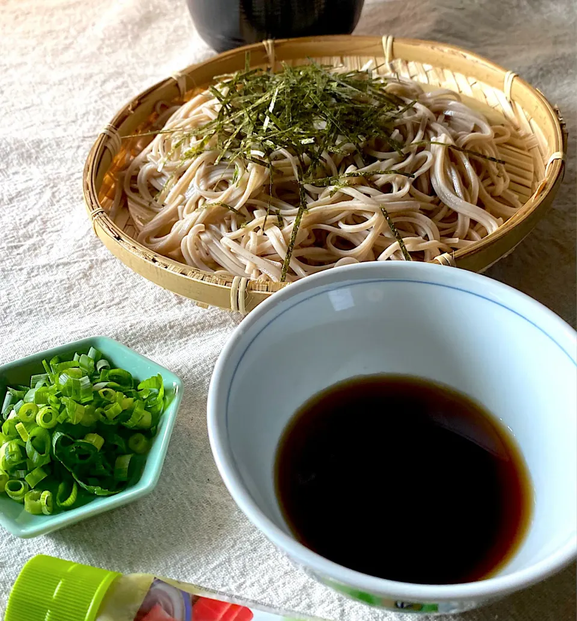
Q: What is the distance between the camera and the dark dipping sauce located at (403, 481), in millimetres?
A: 302 mm
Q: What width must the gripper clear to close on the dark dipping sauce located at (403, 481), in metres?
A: 0.085 m
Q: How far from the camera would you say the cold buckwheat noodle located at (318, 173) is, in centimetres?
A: 40.8 cm
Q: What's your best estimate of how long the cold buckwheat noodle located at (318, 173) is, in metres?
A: 0.169 m
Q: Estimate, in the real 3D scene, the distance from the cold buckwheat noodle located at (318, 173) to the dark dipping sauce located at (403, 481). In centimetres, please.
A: 16.1 cm
